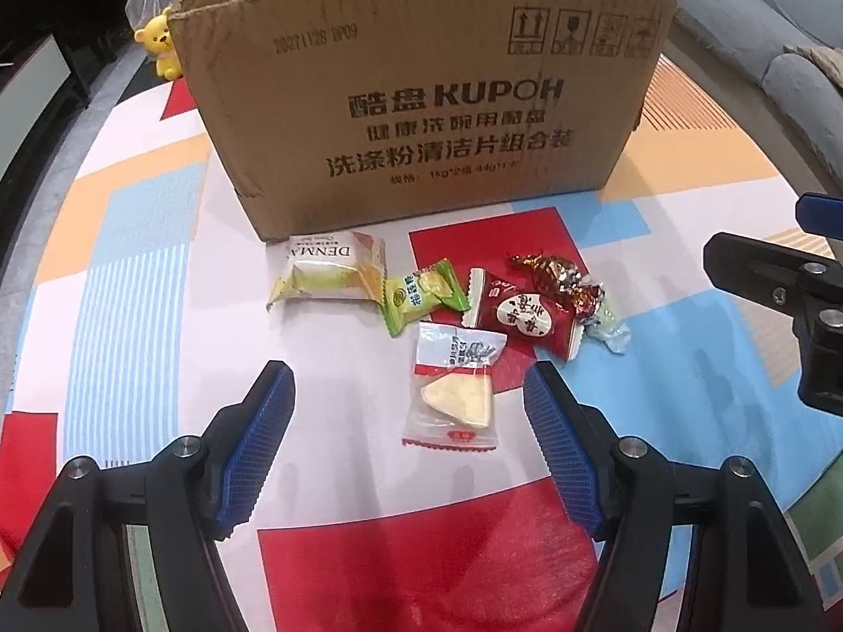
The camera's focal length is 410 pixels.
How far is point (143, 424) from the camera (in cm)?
17.7
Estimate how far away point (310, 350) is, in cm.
20.1
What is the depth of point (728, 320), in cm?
19.5
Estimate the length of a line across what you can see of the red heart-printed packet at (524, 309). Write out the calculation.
Real span ≈ 2.6 cm
Edges: (515, 337), (532, 288)
Span in pixels = √((532 − 515)² + (337 − 288)²) = 52 px
